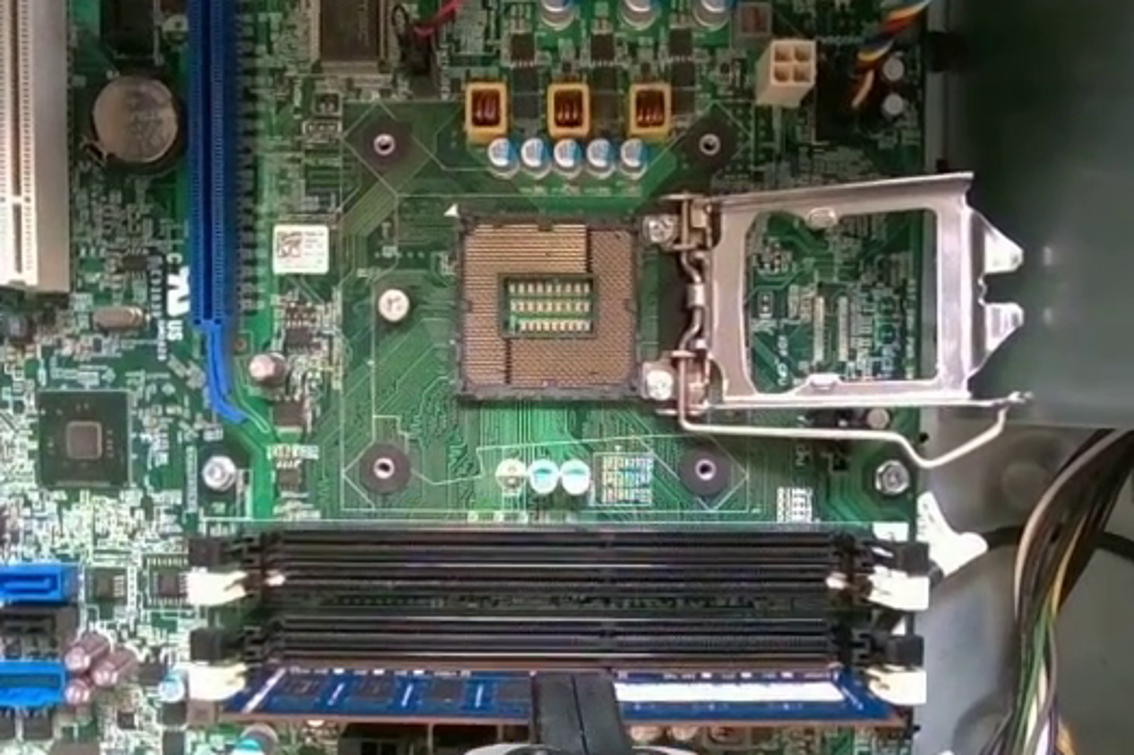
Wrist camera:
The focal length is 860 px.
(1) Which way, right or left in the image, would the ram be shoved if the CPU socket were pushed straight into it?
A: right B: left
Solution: B
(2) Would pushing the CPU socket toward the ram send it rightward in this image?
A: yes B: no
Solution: B
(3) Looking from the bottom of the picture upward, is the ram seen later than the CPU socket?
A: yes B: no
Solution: B
